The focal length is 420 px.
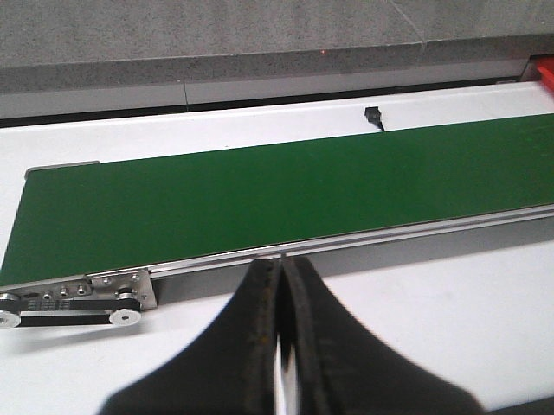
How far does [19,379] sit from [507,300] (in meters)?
0.477

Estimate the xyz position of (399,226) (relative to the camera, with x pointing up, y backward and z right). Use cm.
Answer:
(-3.8, -42.5, 12.2)

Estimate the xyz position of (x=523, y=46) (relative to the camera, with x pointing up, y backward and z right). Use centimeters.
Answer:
(23.2, -69.7, 40.0)

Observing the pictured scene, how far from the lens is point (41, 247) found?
0.396 m

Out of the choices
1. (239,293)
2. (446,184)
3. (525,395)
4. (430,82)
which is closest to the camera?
(239,293)

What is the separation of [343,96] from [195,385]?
2.248ft

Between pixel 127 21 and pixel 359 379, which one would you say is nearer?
pixel 359 379

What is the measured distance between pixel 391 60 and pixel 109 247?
1.638 feet

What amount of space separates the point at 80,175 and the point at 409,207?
354 mm

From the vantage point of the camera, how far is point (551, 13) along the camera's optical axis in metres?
0.744

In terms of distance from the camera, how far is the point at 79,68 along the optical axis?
582mm

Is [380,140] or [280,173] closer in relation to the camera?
[280,173]

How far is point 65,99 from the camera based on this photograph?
0.619 meters

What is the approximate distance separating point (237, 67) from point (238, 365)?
0.595 metres

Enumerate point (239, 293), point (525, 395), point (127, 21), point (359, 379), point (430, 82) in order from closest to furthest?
point (359, 379) → point (239, 293) → point (525, 395) → point (127, 21) → point (430, 82)

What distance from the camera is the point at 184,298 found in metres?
0.440

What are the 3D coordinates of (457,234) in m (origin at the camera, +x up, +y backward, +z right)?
(-0.055, -0.507, 0.213)

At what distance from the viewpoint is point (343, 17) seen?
0.704 metres

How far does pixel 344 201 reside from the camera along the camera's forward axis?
1.467 ft

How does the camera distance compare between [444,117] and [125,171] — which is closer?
[125,171]

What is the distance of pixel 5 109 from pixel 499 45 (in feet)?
2.489

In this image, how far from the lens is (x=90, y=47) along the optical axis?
1.979 ft

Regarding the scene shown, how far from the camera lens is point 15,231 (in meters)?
0.409
